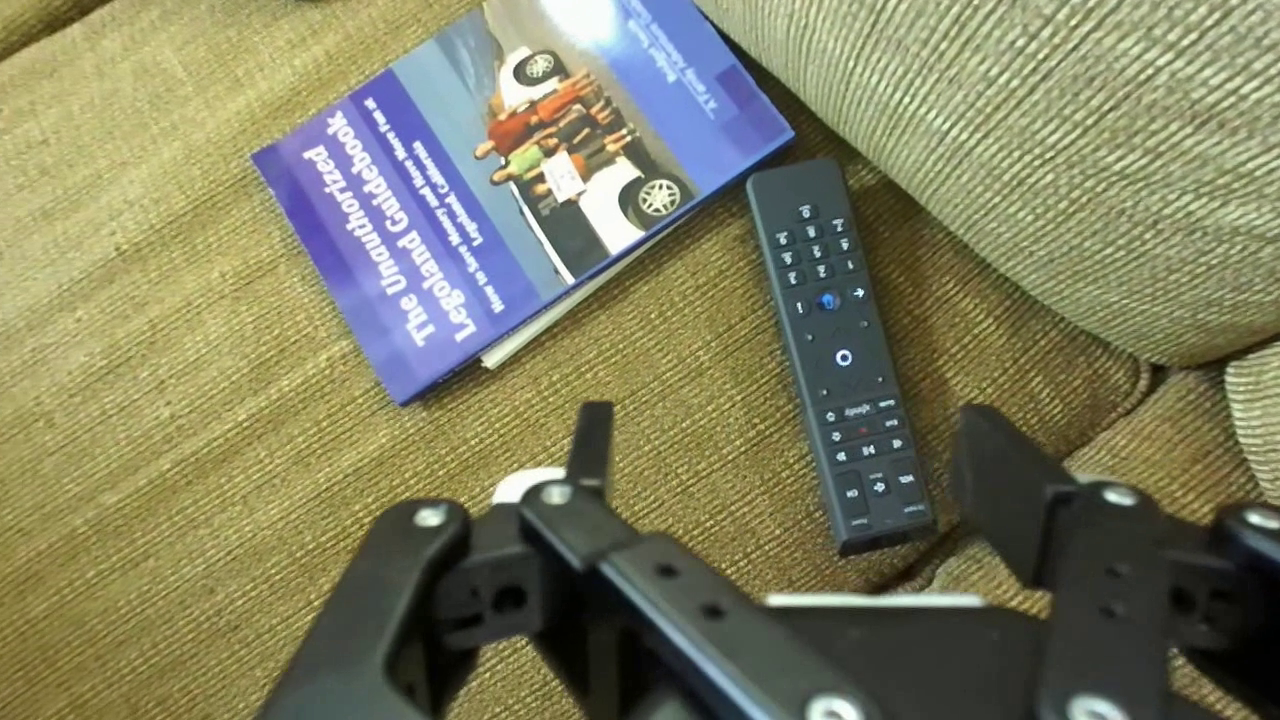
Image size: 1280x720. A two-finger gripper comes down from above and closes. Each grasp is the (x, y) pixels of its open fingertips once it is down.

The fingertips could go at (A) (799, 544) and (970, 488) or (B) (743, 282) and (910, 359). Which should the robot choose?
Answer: B

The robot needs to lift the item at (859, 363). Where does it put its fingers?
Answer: [[763, 370], [905, 338]]

